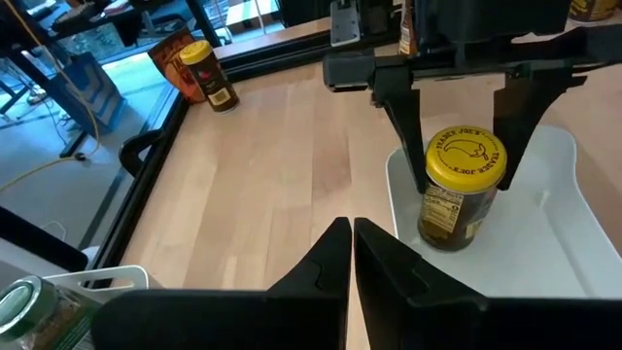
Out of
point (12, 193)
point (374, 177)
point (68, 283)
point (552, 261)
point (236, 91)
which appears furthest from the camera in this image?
point (12, 193)

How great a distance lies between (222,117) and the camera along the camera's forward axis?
528 mm

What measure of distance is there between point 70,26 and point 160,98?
3.087 feet

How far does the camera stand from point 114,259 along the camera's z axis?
1.222ft

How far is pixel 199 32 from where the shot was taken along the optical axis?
106.10 inches

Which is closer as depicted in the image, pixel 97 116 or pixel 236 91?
pixel 236 91

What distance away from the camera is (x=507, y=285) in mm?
247

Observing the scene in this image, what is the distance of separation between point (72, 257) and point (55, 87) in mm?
1453

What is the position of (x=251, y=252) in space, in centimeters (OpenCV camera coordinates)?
(-6.7, 8.0, 33.8)

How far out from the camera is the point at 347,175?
1.221ft

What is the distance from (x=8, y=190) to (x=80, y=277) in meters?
2.913

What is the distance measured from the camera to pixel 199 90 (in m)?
0.565

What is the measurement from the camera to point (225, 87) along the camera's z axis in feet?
1.683

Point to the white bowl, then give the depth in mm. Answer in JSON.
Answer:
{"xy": [569, 208], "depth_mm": 234}

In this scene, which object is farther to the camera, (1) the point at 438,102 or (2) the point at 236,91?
(2) the point at 236,91

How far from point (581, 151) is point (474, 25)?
0.850 feet

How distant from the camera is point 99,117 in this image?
7.932 ft

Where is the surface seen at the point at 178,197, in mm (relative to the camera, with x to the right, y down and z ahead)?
(-184, 27, 426)
